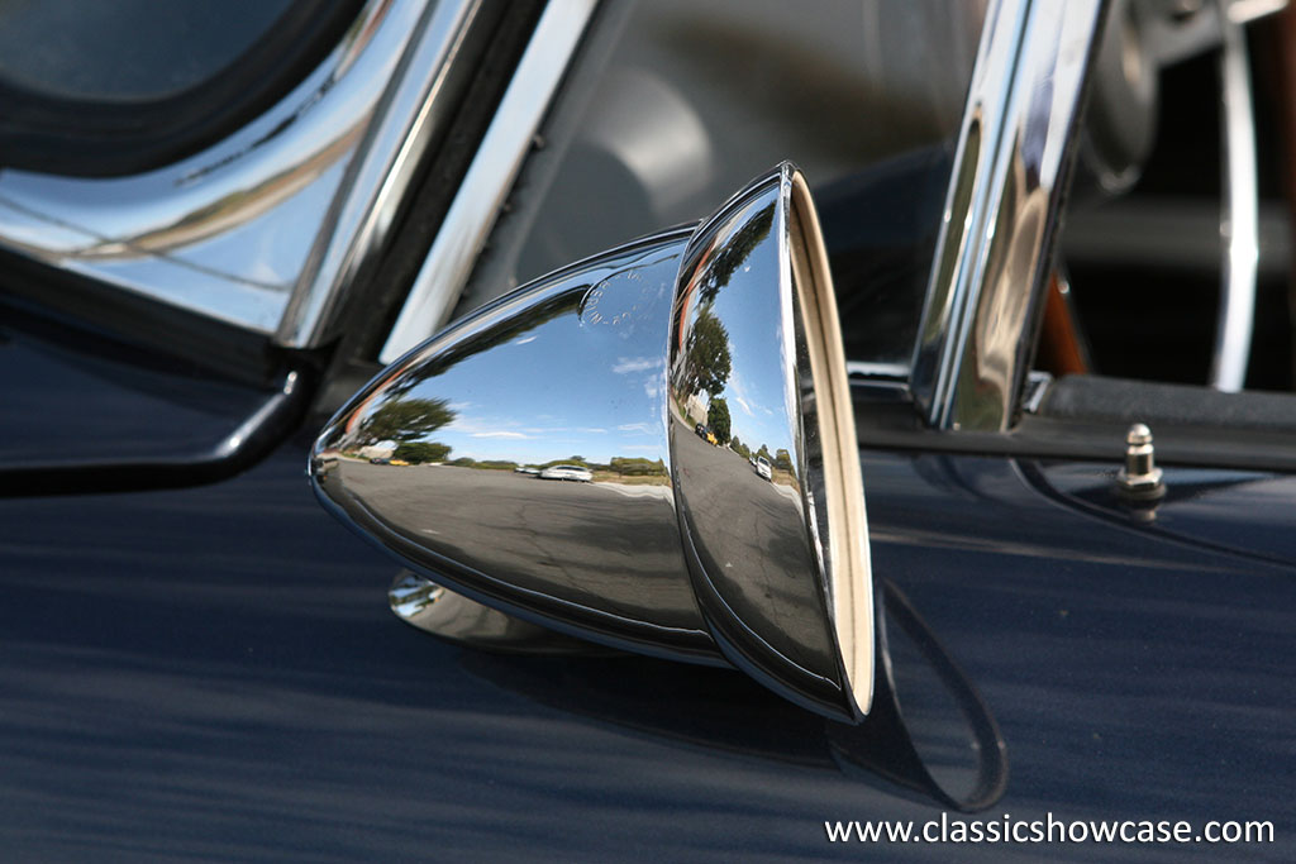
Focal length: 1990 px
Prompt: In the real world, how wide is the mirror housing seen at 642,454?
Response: 4.7 inches

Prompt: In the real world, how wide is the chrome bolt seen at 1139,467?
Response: 0.4 inches

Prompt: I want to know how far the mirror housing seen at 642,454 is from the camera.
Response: 17.3 inches

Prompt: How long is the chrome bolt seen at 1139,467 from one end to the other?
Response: 0.8 inches

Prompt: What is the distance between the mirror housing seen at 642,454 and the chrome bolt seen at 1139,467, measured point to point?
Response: 6.5 inches

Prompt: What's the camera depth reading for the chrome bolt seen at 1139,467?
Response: 21.1 inches

